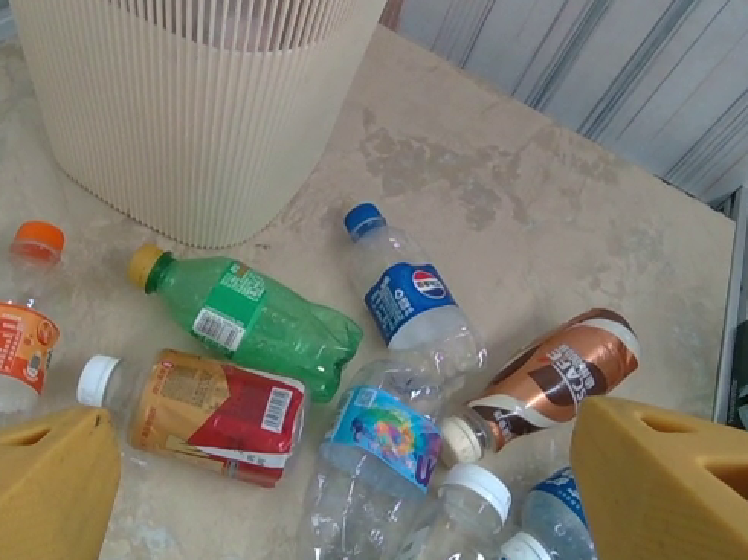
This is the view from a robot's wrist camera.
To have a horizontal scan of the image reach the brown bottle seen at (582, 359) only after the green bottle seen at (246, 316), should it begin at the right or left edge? Left.
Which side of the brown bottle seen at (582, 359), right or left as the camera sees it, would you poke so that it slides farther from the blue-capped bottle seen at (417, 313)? Left.
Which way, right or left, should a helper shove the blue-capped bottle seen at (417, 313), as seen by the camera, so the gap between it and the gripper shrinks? Left.
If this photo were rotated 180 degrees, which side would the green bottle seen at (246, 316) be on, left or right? Right.
